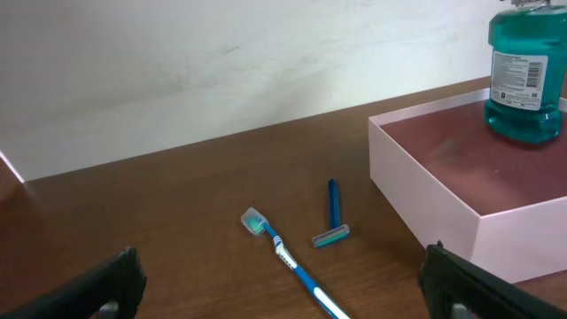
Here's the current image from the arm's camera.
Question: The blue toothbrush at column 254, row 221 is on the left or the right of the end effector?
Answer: left

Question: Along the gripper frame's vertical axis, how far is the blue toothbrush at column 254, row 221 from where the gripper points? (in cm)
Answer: down 15.2 centimetres

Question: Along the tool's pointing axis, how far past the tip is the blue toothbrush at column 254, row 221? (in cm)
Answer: 21.4 centimetres

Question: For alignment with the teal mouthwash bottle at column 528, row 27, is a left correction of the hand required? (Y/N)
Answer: N

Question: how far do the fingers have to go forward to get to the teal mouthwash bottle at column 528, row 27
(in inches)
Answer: 9.3 inches

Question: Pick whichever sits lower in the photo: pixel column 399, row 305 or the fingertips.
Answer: pixel column 399, row 305

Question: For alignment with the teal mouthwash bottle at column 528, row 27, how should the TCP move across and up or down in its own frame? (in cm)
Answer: right 23.8 centimetres, up 6.6 centimetres

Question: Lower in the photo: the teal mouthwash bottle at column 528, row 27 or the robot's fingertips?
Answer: the robot's fingertips

